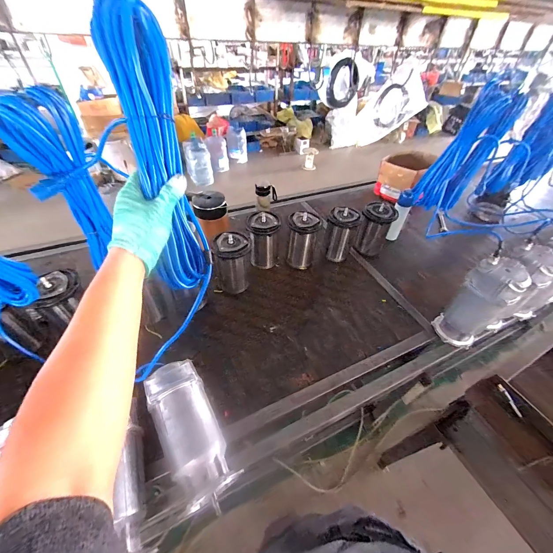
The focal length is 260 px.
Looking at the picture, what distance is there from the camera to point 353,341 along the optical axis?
92.7cm

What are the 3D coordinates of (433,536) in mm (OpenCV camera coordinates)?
(721, 1196, 1202)

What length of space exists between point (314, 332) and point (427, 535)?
117.5 centimetres

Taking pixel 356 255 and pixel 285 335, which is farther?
pixel 356 255

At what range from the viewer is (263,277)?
1.113m

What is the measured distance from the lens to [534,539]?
70.2cm

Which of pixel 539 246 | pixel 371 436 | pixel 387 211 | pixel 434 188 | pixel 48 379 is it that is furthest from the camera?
pixel 371 436

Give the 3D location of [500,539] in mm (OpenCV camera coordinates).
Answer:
(932, 1095, 1086)

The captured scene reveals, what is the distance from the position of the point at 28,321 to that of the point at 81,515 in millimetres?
798

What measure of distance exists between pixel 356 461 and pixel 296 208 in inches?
54.76

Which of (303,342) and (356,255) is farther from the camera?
(356,255)

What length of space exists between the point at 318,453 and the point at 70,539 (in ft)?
4.614

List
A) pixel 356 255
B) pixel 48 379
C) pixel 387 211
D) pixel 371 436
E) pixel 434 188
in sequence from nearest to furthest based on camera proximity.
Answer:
pixel 48 379 → pixel 434 188 → pixel 387 211 → pixel 356 255 → pixel 371 436

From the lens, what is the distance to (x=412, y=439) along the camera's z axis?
107.7cm

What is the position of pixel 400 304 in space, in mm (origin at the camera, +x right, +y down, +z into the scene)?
(476, 108, 1005)

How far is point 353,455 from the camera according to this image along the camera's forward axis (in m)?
1.369

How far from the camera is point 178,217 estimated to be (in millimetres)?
394

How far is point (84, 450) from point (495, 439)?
94.6 cm

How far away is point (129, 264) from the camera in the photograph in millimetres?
325

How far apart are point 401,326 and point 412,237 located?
604mm

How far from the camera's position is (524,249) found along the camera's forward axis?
0.776 m

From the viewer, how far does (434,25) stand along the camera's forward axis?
56.8cm

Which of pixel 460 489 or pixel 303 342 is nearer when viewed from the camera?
pixel 303 342
